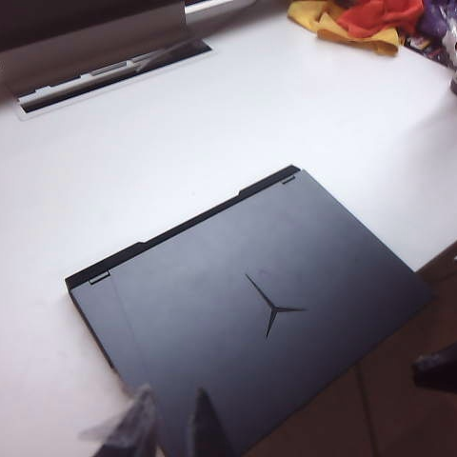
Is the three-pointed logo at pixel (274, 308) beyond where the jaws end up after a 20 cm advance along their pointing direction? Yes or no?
yes
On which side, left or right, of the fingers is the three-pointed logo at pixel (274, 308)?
right
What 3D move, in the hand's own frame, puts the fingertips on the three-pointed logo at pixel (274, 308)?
right 7.1 cm; down 24.3 cm; forward 32.9 cm
